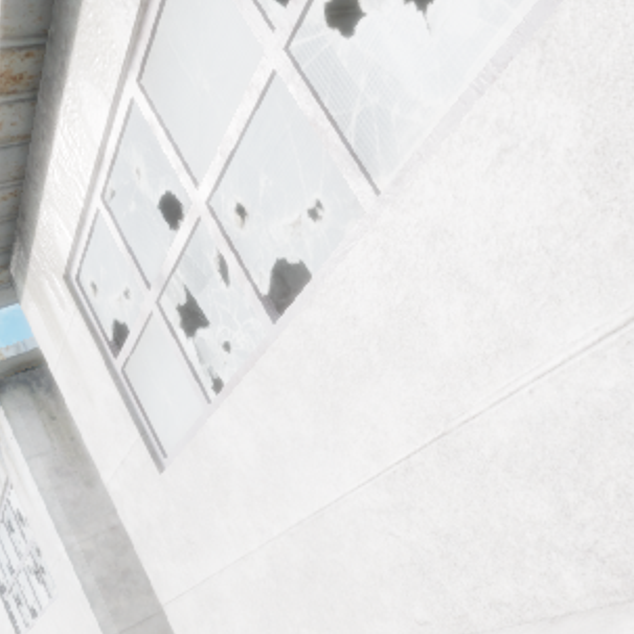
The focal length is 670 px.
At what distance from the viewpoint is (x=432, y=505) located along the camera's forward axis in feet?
10.6

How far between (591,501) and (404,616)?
1418mm

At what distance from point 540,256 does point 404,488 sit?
4.44 feet

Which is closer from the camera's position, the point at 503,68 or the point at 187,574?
the point at 503,68

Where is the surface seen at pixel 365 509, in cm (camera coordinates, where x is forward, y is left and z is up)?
(361, -25, -107)

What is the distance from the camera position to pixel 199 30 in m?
6.26

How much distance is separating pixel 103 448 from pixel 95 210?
241cm

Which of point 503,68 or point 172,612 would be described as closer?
point 503,68

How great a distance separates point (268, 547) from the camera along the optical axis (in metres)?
4.44

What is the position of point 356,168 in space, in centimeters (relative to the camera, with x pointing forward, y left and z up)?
(326, -16, 65)

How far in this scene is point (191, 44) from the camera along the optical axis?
6339 millimetres

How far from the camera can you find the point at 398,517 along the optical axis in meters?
3.43

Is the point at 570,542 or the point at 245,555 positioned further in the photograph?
the point at 245,555

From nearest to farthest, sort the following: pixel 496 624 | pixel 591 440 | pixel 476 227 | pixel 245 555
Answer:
pixel 591 440 → pixel 476 227 → pixel 496 624 → pixel 245 555

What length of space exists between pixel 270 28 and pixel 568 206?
1.79 m

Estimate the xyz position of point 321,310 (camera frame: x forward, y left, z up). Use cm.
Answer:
(354, 0, 1)

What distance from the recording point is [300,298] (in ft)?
12.3

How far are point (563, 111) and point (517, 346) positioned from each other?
32.7 inches

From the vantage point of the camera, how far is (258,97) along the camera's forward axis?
366cm

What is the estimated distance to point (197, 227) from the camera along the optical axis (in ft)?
14.5

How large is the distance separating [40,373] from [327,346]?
7470 mm

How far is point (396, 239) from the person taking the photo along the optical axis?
3.08m

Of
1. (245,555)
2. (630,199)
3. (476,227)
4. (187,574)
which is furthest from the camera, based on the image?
(187,574)
